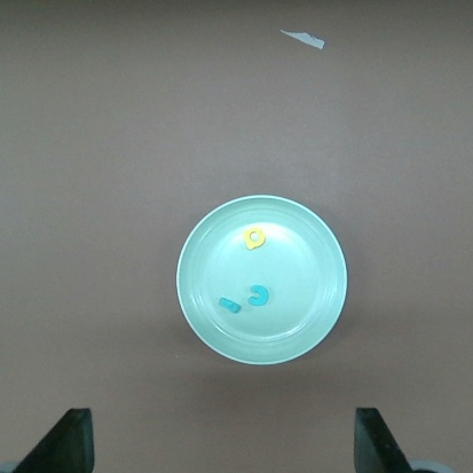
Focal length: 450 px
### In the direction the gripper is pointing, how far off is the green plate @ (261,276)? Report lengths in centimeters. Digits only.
37.2

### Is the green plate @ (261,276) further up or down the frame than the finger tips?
up

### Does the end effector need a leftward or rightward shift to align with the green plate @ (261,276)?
right

